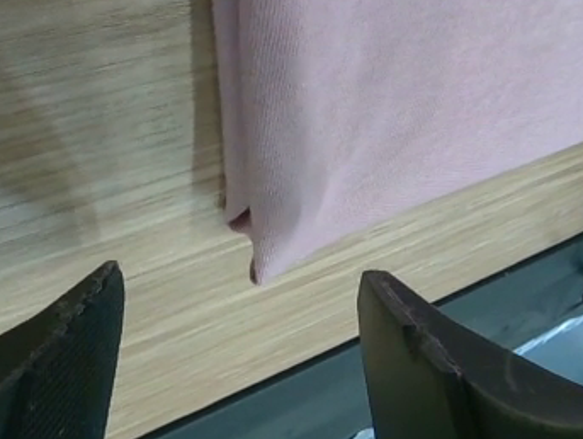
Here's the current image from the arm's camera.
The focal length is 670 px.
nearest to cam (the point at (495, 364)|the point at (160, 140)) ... The point at (495, 364)
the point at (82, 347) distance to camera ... 0.108 m
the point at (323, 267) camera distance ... 0.226 m
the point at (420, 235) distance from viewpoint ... 0.247 m
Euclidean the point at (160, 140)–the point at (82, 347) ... 0.051 m
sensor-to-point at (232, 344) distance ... 0.231 m
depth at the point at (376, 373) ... 0.129 m
